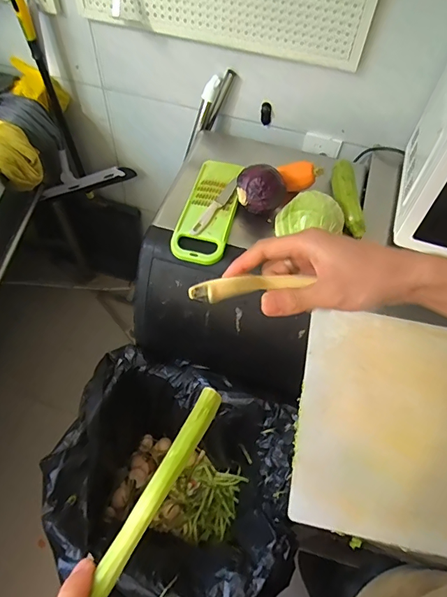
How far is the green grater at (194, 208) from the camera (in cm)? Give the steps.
Edges: (223, 162), (192, 263)
Physical size ≈ 20.5 cm
Apparent size = √((223 − 192)² + (263 − 162)²) = 106 px
Focal length ≈ 430 px
Depth = focal length × physical size ÷ apparent size = 430 × 20.5 ÷ 106 = 83.2 cm
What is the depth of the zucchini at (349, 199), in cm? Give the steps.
Edges: (339, 159), (355, 238)
Physical size ≈ 15.8 cm
Apparent size = √((355 − 339)² + (238 − 159)²) = 81 px
Depth = focal length × physical size ÷ apparent size = 430 × 15.8 ÷ 81 = 83.9 cm
